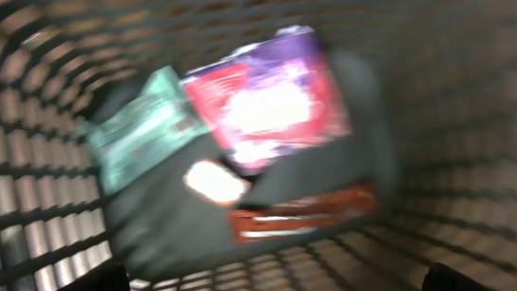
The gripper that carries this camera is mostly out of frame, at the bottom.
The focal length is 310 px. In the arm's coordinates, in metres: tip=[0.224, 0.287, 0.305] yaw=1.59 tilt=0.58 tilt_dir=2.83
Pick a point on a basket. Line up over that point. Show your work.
Basket: pixel (472, 56)
Spot straight below the gripper: (224, 221)
Gap right in the picture ≈ 0.193 m
Gap up in the picture ≈ 0.145 m
Picture right, in the arm's axes = (cos(yaw), sin(yaw)) = (cos(1.59), sin(1.59)) = (-0.019, 1.000)
Picture up, in the arm's axes = (-sin(yaw), cos(yaw)) = (-1.000, -0.019)
Move = gap right × picture right + gap up × picture up = 0.193 × (-0.019, 1.000) + 0.145 × (-1.000, -0.019) = (-0.149, 0.190) m
Goal = tip + move = (0.224, 0.287) + (-0.149, 0.190) = (0.075, 0.477) m
Length of the move = √((-0.149)² + 0.190²) = 0.241 m
Lined up to begin with (within 0.02 m)? 0.241 ≥ 0.02, so no
